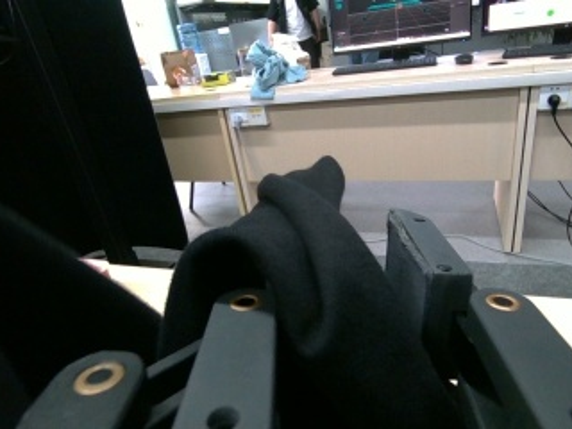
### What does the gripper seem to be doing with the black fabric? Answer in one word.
Grasping

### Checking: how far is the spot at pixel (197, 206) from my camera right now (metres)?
2.57

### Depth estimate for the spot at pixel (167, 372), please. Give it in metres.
0.07

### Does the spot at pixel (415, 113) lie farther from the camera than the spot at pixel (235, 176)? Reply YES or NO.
NO

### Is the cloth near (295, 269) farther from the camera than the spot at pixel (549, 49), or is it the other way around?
spot at pixel (549, 49)

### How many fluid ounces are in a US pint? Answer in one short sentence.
There are 16 US fluid ounces in a US pint.

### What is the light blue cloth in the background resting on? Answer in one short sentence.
The light blue cloth is resting on a desk.

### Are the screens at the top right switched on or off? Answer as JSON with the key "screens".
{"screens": "on"}

